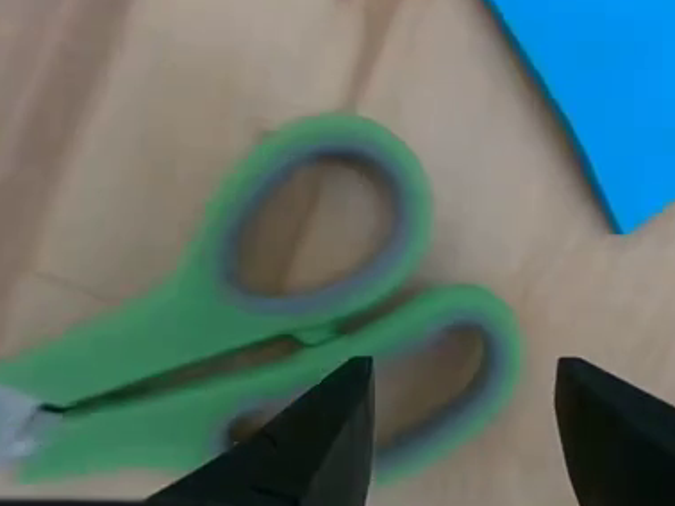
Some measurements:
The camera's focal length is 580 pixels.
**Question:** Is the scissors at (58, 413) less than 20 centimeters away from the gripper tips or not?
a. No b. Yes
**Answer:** b. Yes

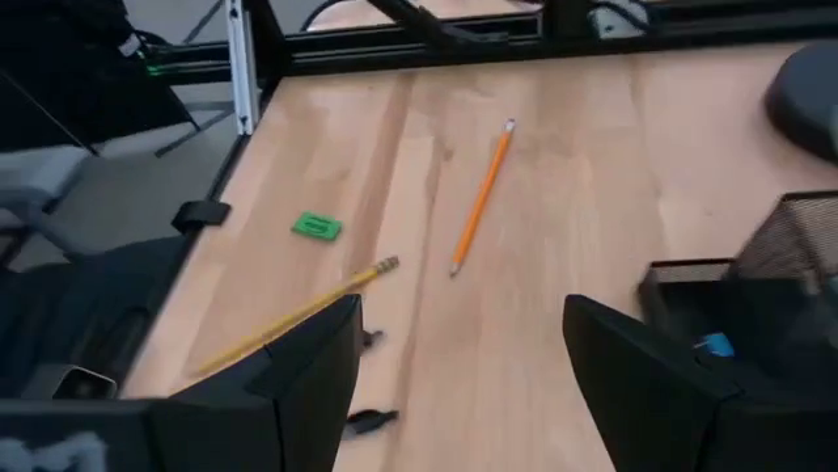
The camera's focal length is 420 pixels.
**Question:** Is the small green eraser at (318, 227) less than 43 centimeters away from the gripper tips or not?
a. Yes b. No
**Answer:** a. Yes

